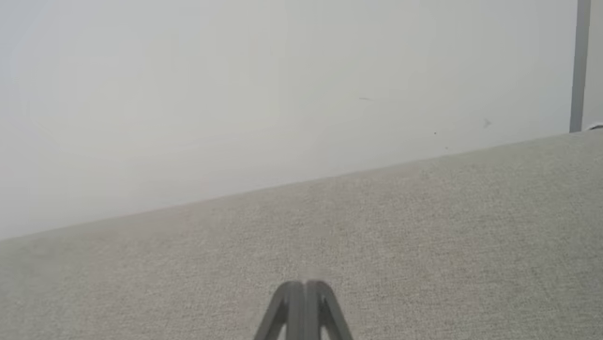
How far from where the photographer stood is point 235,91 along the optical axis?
60.0 cm

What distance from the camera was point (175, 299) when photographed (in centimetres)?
31.1

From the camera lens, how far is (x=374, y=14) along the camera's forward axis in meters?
0.557

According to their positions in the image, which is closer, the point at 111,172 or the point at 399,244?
the point at 399,244

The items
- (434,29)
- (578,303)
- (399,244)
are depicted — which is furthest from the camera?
(434,29)

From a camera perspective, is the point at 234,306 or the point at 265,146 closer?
the point at 234,306

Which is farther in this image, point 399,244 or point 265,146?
point 265,146

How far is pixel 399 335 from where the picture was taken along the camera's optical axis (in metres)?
0.240

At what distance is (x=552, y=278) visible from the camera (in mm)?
254

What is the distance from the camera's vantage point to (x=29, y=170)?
65.6cm

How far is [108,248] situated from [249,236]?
14.4 centimetres

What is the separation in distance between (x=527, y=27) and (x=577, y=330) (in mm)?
434

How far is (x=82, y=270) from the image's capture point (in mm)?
386

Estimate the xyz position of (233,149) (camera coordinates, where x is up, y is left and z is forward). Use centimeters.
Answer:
(2.6, 9.3, 63.5)

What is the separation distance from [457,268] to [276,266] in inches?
4.71

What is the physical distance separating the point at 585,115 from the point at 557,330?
465 mm

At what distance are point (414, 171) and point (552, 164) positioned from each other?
11.0 cm

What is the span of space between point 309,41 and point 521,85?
0.268 metres

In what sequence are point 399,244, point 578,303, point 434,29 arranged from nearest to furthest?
point 578,303
point 399,244
point 434,29

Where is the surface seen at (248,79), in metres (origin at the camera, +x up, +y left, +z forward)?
(0.112, 0.066, 0.593)

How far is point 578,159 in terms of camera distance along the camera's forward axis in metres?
0.377

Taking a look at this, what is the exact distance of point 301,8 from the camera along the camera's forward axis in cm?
55.6

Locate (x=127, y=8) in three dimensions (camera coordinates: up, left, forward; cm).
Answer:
(18.7, 20.4, 55.7)
